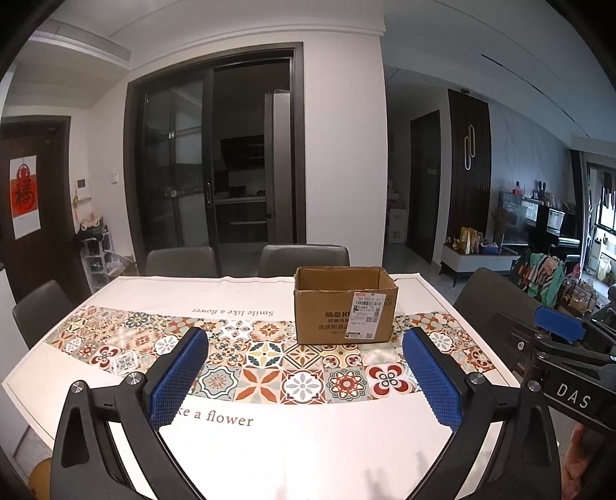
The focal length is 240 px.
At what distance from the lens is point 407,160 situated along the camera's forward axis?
10.884 ft

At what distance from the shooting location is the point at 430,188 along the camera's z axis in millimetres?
2782

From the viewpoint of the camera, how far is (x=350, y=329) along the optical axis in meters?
0.528

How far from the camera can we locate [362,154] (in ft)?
4.869

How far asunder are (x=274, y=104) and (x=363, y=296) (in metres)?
1.709

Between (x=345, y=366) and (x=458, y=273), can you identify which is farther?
(x=458, y=273)

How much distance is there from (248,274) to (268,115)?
171.0 centimetres

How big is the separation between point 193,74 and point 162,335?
195.3 cm

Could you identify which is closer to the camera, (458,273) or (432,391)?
(432,391)

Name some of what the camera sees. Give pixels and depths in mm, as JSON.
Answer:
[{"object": "open cardboard box", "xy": [345, 306], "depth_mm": 506}, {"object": "smooth white paper label", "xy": [369, 319], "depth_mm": 518}, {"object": "tiled tablecloth", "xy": [270, 385], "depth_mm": 432}]

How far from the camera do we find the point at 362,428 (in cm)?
32.7

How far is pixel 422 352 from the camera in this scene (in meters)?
0.093

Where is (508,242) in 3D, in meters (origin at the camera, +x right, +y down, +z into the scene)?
(2.701, -0.257, 2.273)

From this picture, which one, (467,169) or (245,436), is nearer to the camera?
(245,436)

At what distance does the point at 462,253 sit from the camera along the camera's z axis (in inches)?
84.09

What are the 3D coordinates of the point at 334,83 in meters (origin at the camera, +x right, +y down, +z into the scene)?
(0.201, -1.236, 1.289)

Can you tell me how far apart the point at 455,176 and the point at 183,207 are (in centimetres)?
280.0

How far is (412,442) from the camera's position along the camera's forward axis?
0.282 metres
